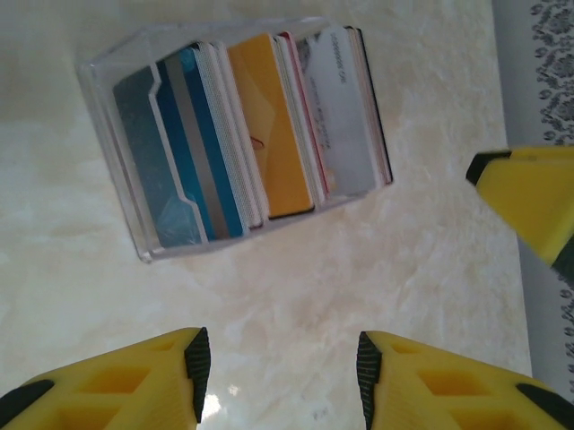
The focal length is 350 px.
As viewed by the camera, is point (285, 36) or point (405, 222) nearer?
point (285, 36)

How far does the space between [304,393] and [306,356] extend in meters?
0.026

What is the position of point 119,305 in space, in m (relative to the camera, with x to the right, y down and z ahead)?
(-0.083, 0.045, 0.181)

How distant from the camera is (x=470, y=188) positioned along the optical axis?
0.438m

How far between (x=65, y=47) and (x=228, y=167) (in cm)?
10.2

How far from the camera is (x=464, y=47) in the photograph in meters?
0.444

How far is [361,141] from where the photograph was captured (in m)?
0.184

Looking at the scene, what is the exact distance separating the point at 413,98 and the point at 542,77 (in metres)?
0.289

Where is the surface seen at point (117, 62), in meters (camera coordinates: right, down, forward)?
(-0.085, -0.081, 0.181)

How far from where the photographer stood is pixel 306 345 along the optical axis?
25.9 cm

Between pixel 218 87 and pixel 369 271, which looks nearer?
pixel 218 87

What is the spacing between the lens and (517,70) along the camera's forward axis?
1.711ft

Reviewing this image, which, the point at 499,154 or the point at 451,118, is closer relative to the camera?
the point at 499,154

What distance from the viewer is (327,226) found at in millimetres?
278

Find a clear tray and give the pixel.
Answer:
(101, 107)

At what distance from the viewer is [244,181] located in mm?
163

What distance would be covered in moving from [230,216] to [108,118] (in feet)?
0.279

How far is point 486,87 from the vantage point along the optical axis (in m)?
0.482
